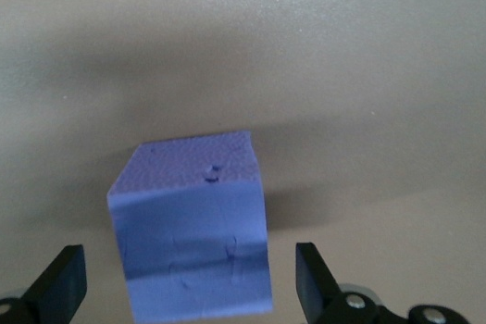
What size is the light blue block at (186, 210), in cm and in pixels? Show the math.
True size ~ 8.1 cm
Endpoints: (178, 140), (200, 317)
Apparent size = sqrt((200 - 178)**2 + (317 - 140)**2) = 178 px
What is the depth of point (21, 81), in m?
0.18
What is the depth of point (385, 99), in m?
0.18
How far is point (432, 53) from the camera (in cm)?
17.6
